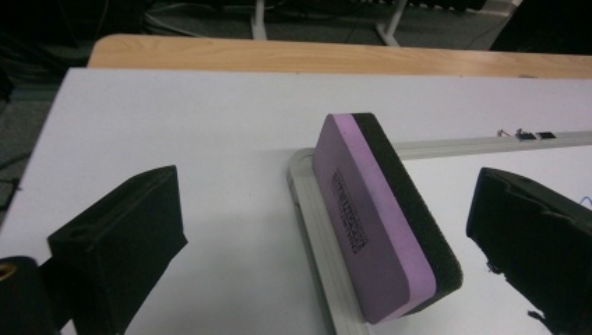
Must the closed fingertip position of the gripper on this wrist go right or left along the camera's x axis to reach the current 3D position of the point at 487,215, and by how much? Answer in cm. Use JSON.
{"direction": "right", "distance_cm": 4.6}

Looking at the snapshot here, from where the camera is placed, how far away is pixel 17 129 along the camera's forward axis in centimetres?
97.3

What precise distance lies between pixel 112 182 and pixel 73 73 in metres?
0.13

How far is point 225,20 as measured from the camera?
1612 millimetres

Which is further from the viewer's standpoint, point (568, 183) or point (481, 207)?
point (568, 183)

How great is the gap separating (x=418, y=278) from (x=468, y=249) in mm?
95

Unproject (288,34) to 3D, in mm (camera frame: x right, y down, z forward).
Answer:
(-42, -714, 1613)

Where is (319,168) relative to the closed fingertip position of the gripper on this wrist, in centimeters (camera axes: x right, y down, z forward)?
(0.5, -0.7, 8.6)

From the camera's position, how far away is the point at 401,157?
235 millimetres

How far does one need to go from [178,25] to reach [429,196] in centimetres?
163.1

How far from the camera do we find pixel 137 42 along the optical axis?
1.074 feet

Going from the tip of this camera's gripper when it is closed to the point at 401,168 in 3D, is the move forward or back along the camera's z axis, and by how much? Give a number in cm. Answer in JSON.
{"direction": "forward", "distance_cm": 4.4}

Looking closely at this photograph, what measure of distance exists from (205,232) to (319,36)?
5.437 feet

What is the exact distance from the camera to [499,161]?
0.25m

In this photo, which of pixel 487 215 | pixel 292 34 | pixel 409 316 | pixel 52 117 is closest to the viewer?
pixel 487 215

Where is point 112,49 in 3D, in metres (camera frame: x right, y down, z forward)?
(-0.192, -0.124, 0.315)

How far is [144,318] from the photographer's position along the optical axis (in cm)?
14.7

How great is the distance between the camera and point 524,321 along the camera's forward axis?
168 millimetres

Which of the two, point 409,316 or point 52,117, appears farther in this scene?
point 52,117

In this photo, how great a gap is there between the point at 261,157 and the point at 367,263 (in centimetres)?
11.3

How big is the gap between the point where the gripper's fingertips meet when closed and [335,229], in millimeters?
74

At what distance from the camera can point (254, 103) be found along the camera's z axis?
0.862 feet

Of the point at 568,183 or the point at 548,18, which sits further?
the point at 548,18

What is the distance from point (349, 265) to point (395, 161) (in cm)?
6.2

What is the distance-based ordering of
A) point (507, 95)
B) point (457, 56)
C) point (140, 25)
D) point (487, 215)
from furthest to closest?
point (140, 25)
point (457, 56)
point (507, 95)
point (487, 215)

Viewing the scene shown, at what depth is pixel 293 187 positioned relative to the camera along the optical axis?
7.97 inches

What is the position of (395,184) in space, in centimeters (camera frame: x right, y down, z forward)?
(4.9, 0.8, 14.9)
